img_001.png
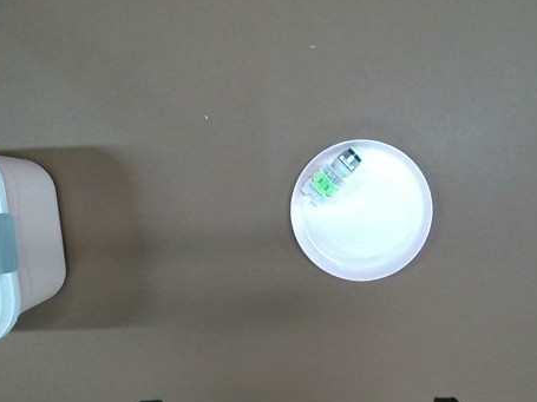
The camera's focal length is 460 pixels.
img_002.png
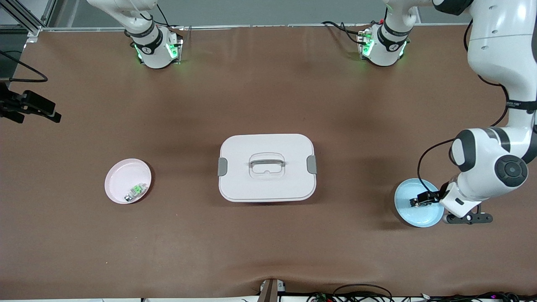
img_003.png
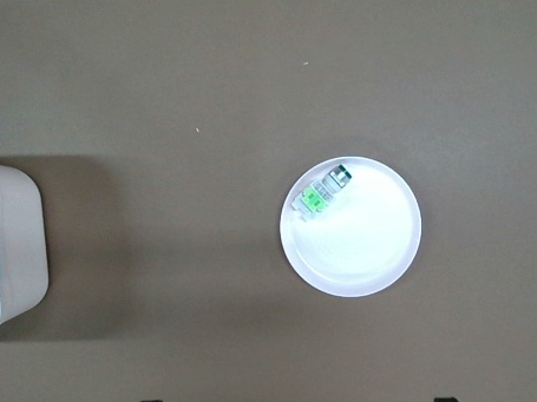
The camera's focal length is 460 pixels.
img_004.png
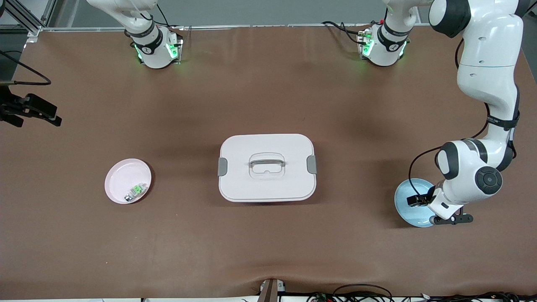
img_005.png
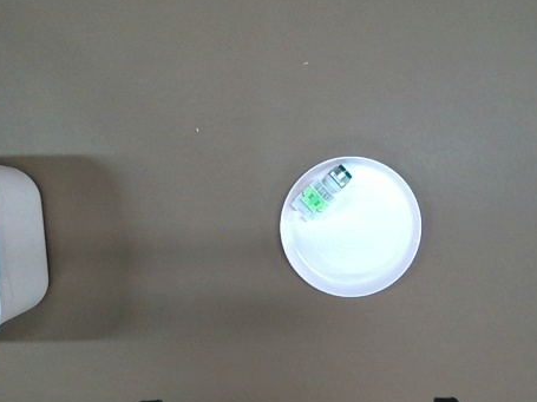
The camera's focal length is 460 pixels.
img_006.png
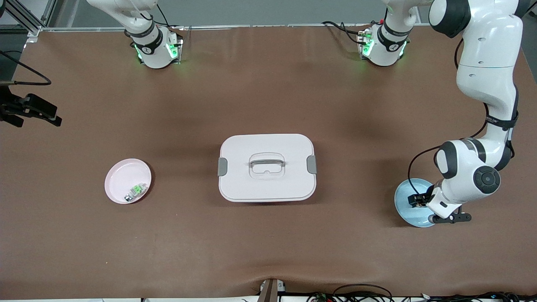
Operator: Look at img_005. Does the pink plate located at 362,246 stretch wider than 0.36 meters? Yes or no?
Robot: no
